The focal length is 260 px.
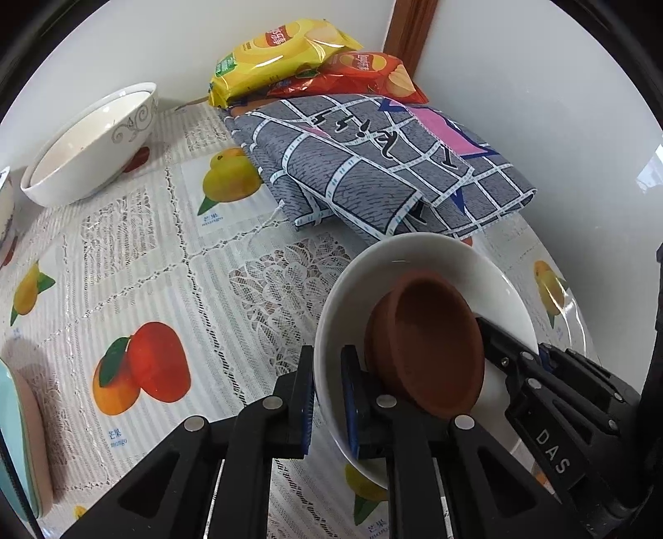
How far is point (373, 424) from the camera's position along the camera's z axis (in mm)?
71

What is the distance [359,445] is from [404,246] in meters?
0.089

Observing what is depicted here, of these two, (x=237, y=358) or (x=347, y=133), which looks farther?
(x=347, y=133)

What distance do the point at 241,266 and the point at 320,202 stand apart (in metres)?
0.068

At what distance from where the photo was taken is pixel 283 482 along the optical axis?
0.110 metres

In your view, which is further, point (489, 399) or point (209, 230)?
point (209, 230)

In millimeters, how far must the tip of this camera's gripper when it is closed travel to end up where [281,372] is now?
29

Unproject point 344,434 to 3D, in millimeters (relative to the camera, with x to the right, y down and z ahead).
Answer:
(6, 53, 81)

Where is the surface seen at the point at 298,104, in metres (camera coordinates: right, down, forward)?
(-0.026, -0.170, 0.189)

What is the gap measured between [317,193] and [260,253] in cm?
5.6

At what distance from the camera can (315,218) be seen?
0.164m

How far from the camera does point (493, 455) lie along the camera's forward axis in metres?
0.049

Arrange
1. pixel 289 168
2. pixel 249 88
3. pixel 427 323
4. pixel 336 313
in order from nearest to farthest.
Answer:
pixel 336 313
pixel 427 323
pixel 289 168
pixel 249 88

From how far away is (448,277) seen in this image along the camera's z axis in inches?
5.24

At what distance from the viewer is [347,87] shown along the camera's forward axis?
0.240 meters

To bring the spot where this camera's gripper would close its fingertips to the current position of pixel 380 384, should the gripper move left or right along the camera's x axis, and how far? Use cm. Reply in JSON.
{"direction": "right", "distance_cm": 2.0}

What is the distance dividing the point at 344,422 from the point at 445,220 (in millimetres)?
166

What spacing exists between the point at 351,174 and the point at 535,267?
232mm

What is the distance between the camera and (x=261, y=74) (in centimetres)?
20.2

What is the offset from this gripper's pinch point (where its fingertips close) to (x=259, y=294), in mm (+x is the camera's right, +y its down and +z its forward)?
(-42, -31, 25)

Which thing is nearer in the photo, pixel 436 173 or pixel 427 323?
pixel 427 323

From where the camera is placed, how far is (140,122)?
0.153m

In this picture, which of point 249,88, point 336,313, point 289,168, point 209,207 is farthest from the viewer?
point 249,88

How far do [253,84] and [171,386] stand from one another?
1.004 ft

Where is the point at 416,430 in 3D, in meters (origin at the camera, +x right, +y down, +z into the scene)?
(0.026, 0.041, 0.062)

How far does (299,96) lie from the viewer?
25.7cm

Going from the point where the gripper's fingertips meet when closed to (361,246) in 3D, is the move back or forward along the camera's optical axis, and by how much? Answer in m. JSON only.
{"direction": "forward", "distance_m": 0.046}
